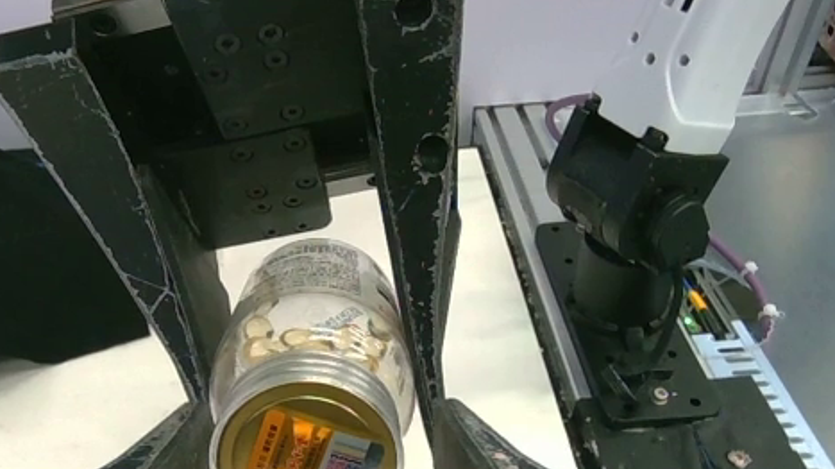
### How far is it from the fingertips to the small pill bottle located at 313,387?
1.6 cm

